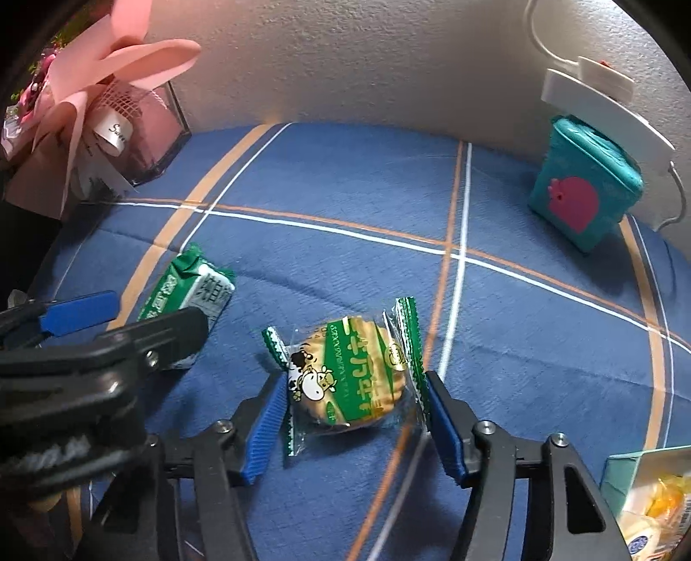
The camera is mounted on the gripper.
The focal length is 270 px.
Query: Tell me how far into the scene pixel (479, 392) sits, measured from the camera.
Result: 0.114 m
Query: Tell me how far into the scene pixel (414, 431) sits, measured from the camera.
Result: 0.109 m
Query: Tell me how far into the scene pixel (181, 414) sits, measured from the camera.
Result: 0.120 m
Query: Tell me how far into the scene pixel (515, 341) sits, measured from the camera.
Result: 0.124 m
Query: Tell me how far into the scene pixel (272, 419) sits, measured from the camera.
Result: 0.088 m
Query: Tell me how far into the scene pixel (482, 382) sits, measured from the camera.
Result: 0.116 m
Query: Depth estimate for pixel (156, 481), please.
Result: 0.043 m
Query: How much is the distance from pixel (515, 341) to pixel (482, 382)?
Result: 0.032 m
